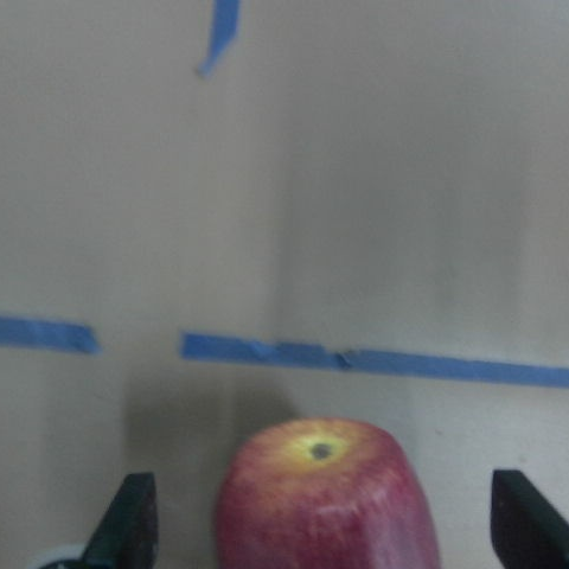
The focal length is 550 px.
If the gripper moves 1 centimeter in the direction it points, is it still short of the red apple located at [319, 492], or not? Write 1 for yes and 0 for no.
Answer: 1
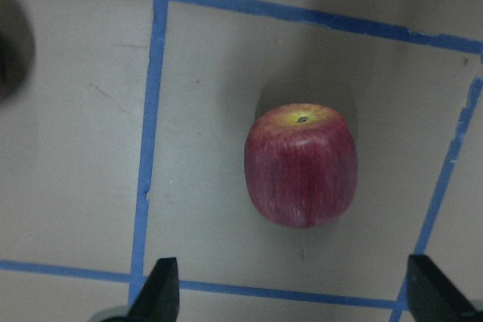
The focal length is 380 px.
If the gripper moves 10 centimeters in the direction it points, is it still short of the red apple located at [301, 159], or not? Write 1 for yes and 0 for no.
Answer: 0
